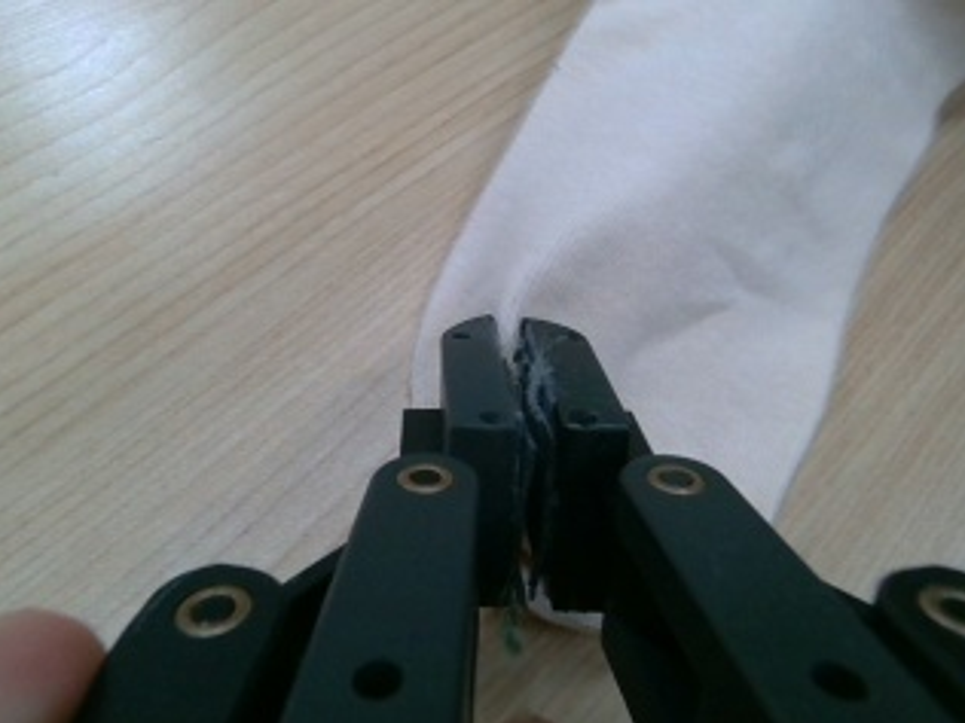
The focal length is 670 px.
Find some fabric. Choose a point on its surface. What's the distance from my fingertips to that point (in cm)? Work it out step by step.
Where the fingertips would meet: pixel (499, 410), depth ≈ 11.4 cm
Fabric: pixel (685, 230), depth ≈ 11.6 cm
Ahead = object depth − fingertip depth = 11.6 − 11.4 = 0.2 cm
Right of the fingertips ≈ 3.3 cm
Down from the fingertips ≈ -3.1 cm
Total distance = √(ahead² + right² + down²) = √(0.2² + 3.3² + (-3.1)²) = 4.5 cm
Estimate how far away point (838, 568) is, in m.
0.105
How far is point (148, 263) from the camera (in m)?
0.124
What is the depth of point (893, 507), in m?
0.111
